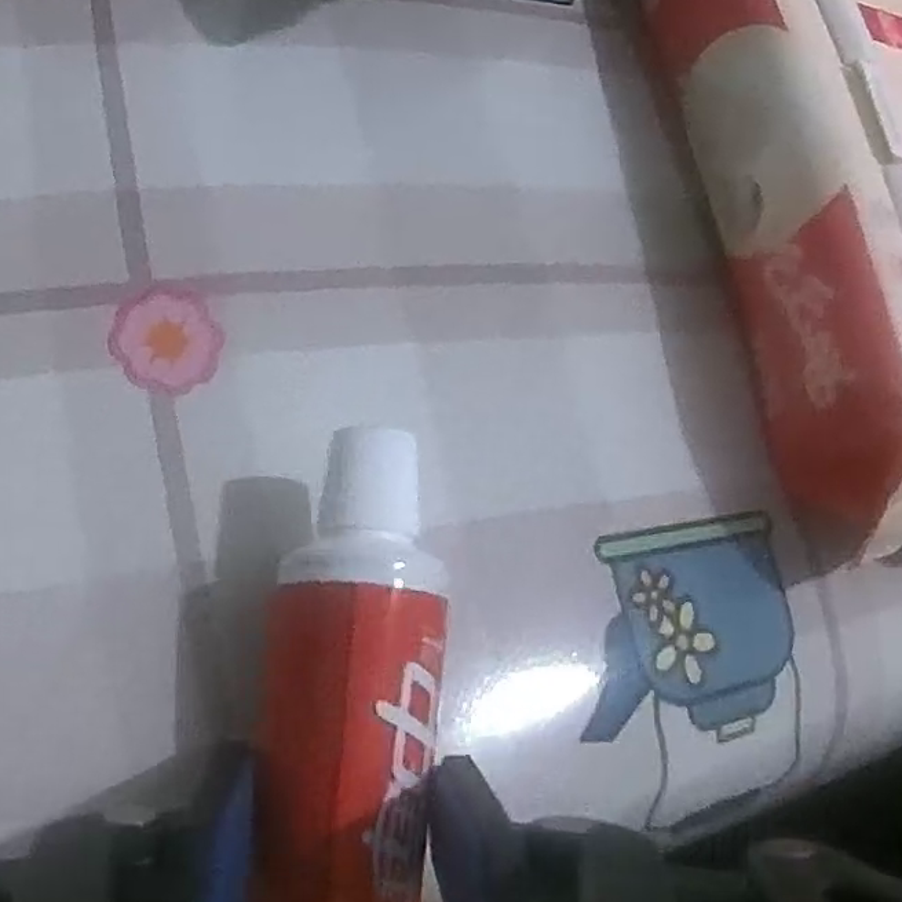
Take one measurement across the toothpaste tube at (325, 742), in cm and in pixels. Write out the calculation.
Actual size ≈ 2.5 cm
Opposite edges: (255, 737), (438, 752)
Size in the image = √((438 - 255)² + (752 - 737)²) = 184 px
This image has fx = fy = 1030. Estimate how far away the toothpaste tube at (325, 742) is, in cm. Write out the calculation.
Depth = focal length × actual size / size in the image = 1030 × 2.5 / 184 = 14.0 cm
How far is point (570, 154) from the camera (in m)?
0.230
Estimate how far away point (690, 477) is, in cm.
21.6
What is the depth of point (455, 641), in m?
0.185
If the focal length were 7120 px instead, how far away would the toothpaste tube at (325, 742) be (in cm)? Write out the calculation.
Depth = focal length × actual size / size in the image = 7120 × 2.5 / 184 = 96.7 cm
